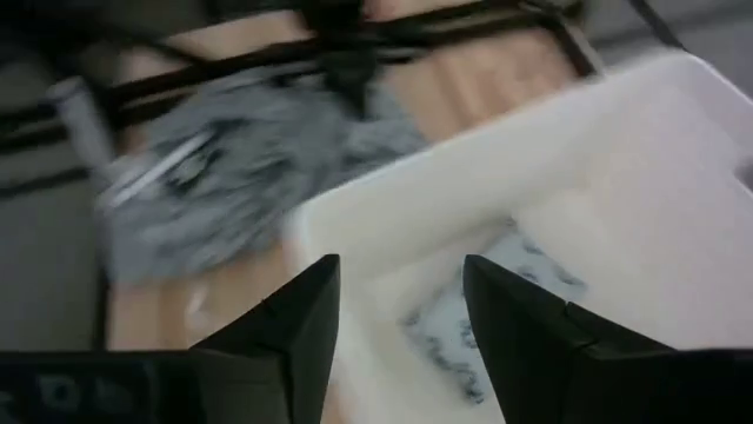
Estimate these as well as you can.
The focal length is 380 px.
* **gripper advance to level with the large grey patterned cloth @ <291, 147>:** 36 centimetres
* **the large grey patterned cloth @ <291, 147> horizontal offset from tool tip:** 11 centimetres left
